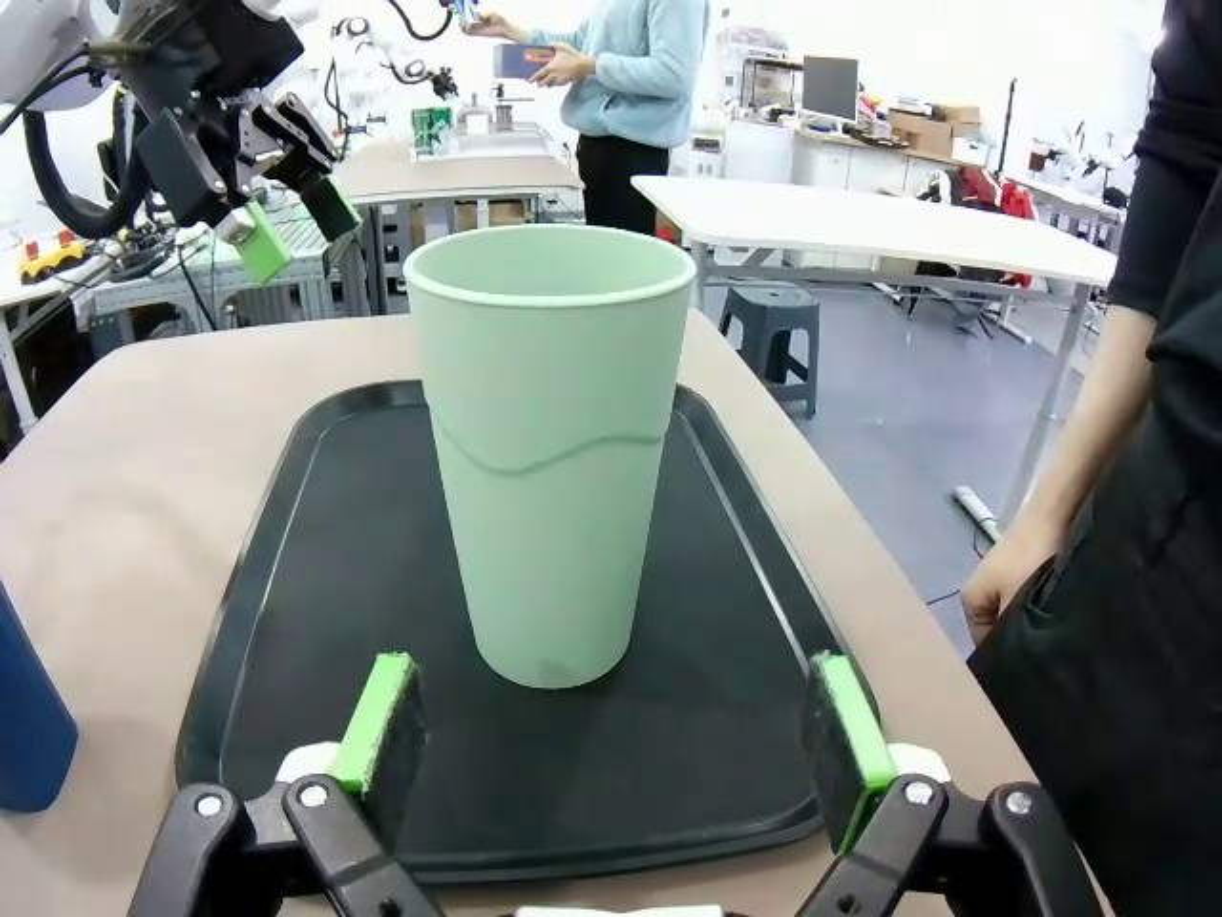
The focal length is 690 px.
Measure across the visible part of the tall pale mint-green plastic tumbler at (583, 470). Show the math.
Physical size ≈ 16.9 cm
Edge pixels: (542, 225), (616, 664)
Size in the image = √((616 − 542)² + (664 − 225)²) = 445 px
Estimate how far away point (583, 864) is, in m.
0.190
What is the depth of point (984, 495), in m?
1.999
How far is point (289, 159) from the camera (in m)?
0.345
